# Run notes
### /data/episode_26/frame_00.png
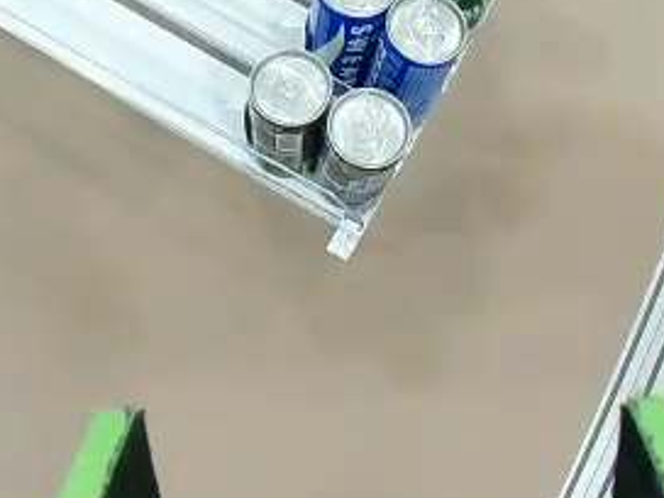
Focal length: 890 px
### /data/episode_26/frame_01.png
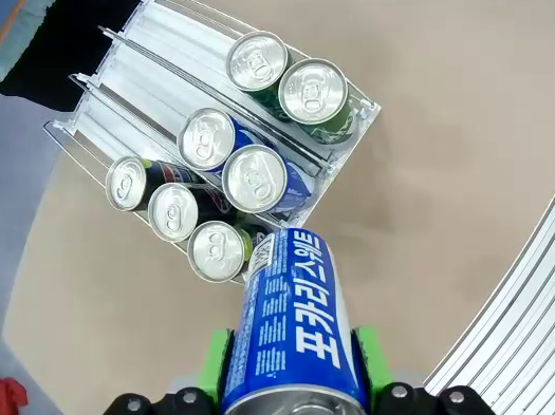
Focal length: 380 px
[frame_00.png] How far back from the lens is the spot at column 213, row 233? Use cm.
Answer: The spot at column 213, row 233 sits about 63.7cm away.
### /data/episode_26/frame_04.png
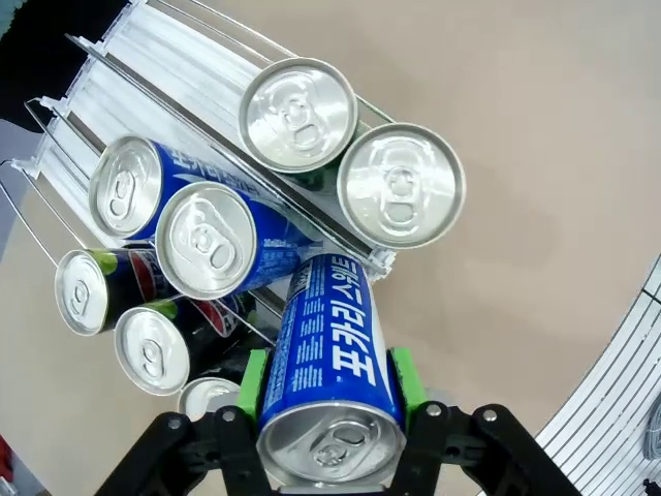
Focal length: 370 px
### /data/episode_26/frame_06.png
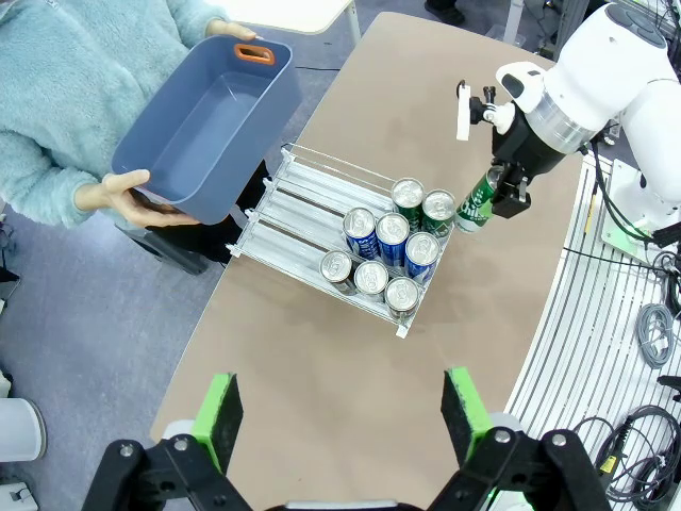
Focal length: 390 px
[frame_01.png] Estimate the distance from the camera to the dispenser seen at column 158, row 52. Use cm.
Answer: Close to 46.9cm.
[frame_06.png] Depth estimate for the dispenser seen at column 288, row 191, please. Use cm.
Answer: About 77.0cm.
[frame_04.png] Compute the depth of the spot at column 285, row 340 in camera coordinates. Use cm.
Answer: About 14.0cm.
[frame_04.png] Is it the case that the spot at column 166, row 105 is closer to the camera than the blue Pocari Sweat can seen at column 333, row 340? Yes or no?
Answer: no
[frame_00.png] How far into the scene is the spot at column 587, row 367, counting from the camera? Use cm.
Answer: Roughly 64.4cm.
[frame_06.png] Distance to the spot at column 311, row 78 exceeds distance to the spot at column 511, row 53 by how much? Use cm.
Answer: Depth difference is 118.2cm.
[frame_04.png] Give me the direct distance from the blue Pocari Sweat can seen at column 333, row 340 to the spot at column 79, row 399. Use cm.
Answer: Estimated: 39.2cm.
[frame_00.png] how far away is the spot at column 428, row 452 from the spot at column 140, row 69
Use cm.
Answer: Somewhere around 35.6cm.
